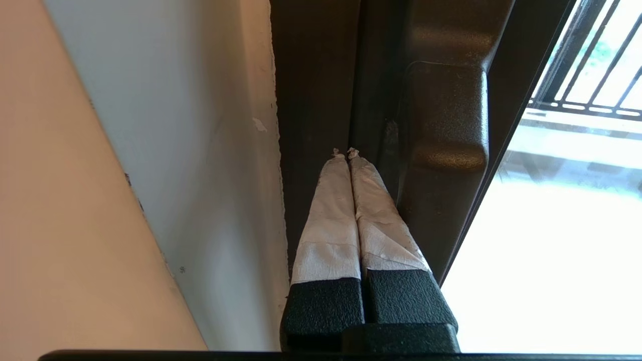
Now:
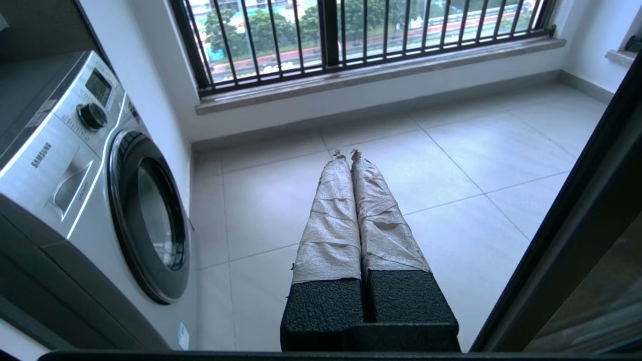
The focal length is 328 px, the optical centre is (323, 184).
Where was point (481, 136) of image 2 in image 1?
out of view
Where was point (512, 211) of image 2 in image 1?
out of view
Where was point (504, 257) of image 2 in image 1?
out of view
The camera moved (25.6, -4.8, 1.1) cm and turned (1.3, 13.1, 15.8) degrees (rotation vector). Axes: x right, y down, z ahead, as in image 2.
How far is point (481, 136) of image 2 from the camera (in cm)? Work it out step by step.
Same point in image 1: out of view, so can't triangulate
Depth ≈ 187.6 cm
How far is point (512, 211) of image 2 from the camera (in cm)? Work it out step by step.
Same point in image 1: out of view, so can't triangulate
Depth ≈ 148.9 cm
